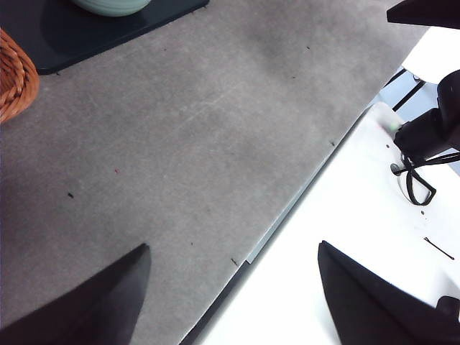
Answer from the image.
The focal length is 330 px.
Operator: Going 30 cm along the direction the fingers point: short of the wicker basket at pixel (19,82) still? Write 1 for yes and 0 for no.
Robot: 0
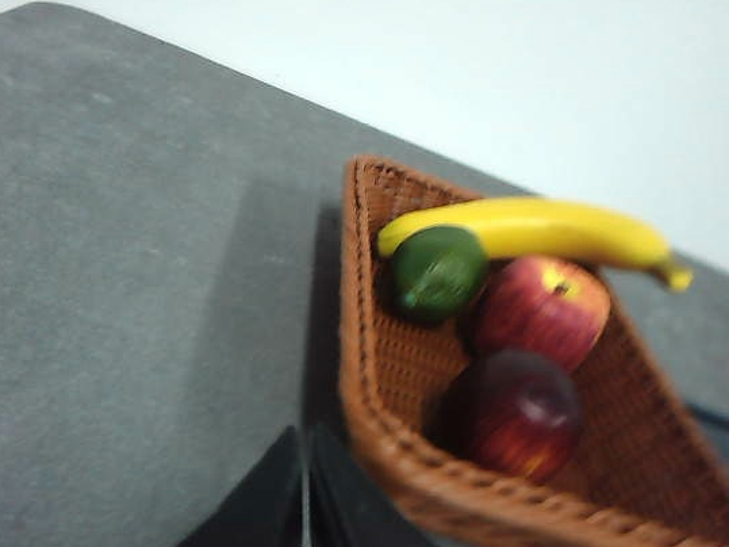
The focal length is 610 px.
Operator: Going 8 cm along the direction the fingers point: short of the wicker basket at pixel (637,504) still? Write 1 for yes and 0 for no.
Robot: 1
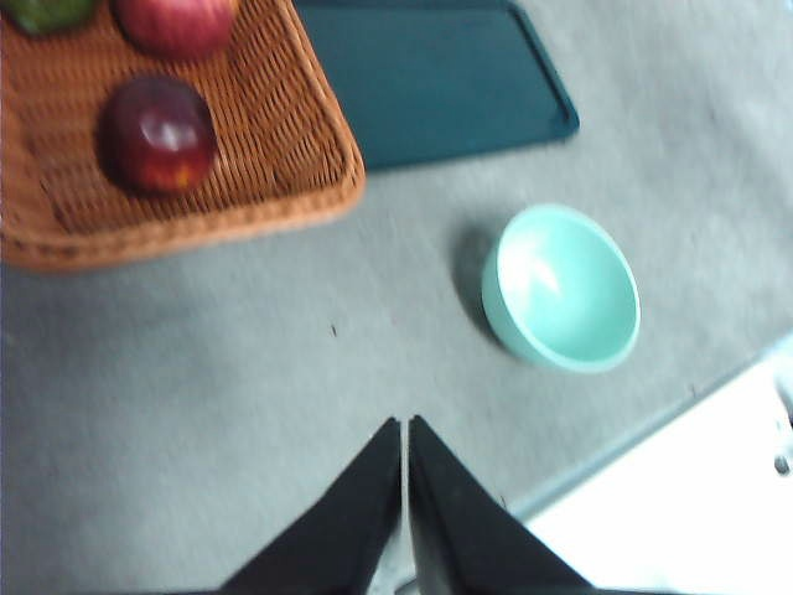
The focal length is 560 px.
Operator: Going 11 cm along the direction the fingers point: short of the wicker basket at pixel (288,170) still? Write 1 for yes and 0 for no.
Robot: 1
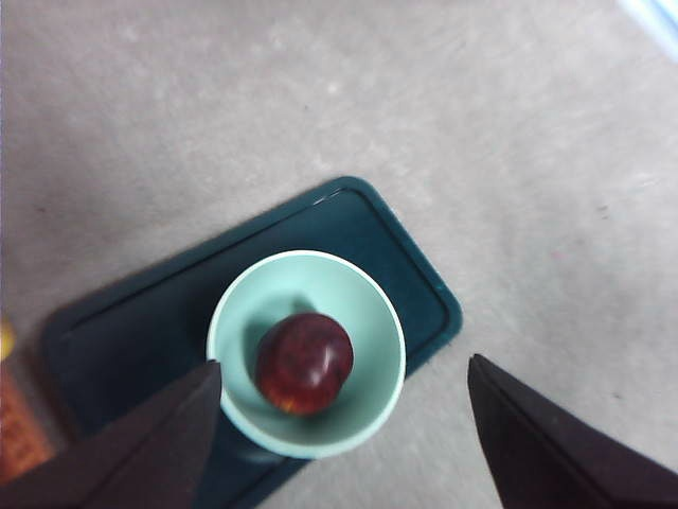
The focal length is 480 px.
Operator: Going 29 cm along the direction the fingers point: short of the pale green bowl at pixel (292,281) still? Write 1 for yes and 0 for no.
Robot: 0
